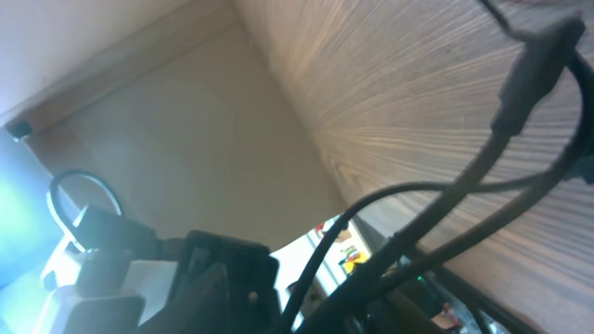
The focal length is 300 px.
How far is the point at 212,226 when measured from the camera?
3.089ft

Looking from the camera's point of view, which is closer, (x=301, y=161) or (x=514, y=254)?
(x=514, y=254)

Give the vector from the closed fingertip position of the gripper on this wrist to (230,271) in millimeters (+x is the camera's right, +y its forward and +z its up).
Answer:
(-44, 116, -39)

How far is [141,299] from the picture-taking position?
17.8 cm

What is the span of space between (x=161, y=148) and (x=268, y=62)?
1.338 feet

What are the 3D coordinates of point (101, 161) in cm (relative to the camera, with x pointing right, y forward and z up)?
(-57.6, 89.4, 1.4)

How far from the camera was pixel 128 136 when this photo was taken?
88.9 centimetres

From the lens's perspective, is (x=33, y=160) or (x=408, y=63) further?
(x=33, y=160)

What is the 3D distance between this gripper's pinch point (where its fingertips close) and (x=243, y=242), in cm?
14.1

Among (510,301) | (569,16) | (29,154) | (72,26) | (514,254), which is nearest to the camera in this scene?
(569,16)

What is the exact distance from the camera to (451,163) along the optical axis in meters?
0.260

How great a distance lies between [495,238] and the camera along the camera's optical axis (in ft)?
0.862

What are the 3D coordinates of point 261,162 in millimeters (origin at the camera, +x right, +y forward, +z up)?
(-100, 924, 11)

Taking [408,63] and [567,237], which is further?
[408,63]

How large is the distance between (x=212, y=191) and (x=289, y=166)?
24.8cm

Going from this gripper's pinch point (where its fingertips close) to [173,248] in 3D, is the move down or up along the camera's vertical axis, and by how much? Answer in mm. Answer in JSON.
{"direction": "down", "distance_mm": 38}

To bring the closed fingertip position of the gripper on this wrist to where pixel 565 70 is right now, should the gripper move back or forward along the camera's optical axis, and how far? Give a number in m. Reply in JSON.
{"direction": "forward", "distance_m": 0.035}

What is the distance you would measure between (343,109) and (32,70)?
0.781 meters

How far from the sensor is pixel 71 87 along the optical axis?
33.66 inches

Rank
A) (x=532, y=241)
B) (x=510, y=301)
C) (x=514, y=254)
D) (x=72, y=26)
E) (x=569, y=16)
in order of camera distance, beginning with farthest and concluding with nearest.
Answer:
(x=72, y=26), (x=510, y=301), (x=514, y=254), (x=532, y=241), (x=569, y=16)

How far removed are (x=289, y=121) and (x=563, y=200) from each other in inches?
30.81

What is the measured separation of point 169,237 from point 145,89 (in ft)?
1.484

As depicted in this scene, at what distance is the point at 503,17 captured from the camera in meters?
0.142

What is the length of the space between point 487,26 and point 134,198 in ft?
3.205

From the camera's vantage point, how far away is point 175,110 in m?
0.889

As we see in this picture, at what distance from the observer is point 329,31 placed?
1.094 ft

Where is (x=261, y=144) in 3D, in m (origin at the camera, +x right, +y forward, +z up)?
(-0.100, 0.917, 0.067)
